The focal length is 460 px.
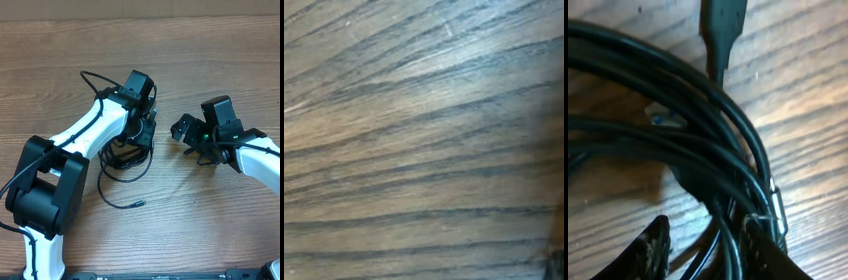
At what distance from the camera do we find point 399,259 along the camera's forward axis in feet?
0.418

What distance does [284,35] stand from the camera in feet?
0.402

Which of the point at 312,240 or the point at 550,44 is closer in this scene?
the point at 550,44

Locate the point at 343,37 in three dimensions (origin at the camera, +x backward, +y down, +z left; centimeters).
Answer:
(-11.7, -2.7, 2.1)

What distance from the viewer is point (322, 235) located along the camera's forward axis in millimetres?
134

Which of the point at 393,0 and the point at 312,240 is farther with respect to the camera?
the point at 312,240

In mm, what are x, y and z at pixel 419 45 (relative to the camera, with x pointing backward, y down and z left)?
(-112, -23, 1)

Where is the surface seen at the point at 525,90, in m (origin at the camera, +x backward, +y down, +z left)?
(-0.108, -0.011, -0.022)

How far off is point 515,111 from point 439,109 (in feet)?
0.057

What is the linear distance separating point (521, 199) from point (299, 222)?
0.209 feet

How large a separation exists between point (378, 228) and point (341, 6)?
6.1cm

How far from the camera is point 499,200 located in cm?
11.5

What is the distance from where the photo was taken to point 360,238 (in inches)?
5.11

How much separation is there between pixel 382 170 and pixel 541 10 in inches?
2.14

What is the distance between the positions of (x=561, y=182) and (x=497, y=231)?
1.9cm

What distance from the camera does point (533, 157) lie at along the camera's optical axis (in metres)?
0.111

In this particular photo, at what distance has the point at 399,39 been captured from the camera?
113 millimetres

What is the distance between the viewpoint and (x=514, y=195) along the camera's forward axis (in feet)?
0.374

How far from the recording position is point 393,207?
12.4 cm

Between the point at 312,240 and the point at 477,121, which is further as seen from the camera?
the point at 312,240

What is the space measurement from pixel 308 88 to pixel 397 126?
2.8cm
